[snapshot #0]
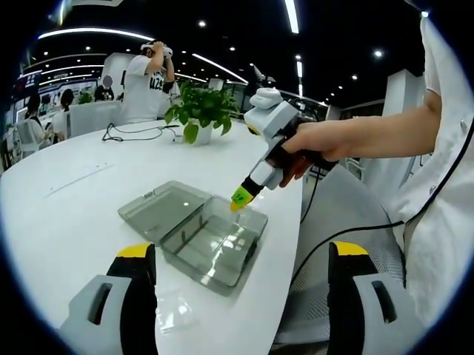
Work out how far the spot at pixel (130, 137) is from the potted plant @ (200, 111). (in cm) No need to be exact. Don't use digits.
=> forty-one centimetres
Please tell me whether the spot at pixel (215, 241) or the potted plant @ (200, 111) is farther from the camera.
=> the potted plant @ (200, 111)
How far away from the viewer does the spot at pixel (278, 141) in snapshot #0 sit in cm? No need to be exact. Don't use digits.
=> twenty centimetres
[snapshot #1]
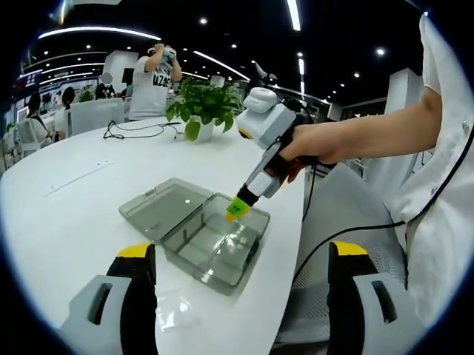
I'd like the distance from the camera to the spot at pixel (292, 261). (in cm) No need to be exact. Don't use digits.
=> twenty-four centimetres
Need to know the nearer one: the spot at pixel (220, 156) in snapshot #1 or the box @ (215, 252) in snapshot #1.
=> the box @ (215, 252) in snapshot #1
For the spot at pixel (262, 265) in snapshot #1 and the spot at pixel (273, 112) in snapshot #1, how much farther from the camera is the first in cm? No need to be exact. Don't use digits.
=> four centimetres
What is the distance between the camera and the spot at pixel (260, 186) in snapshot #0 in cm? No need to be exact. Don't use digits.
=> twenty-one centimetres
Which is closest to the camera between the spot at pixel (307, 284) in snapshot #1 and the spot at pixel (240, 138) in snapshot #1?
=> the spot at pixel (307, 284) in snapshot #1
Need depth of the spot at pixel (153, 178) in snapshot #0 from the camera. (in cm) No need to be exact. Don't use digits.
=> thirty-eight centimetres
